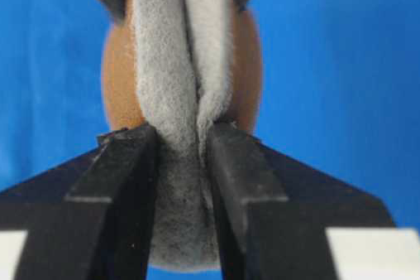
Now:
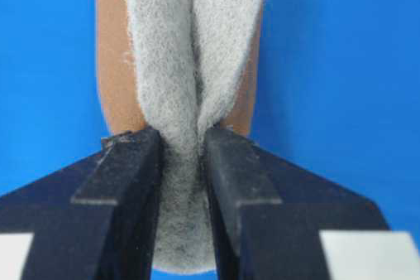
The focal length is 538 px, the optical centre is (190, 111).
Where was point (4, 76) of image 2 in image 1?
hidden
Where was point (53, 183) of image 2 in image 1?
on the gripper
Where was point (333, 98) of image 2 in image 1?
out of view
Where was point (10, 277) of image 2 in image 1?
on the gripper
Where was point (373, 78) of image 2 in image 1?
out of view
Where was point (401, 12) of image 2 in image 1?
out of view
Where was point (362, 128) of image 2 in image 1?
out of view
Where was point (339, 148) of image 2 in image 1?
out of view
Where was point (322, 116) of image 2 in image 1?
out of view
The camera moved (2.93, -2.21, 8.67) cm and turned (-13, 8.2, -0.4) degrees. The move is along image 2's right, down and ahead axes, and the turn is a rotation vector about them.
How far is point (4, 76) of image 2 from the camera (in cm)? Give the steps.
Match in image 1: hidden, so can't triangulate
Depth by eye ≈ 19.5 cm
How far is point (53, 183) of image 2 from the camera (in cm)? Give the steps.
Match in image 1: it moves with the camera, so can't triangulate
Depth by eye ≈ 9.1 cm
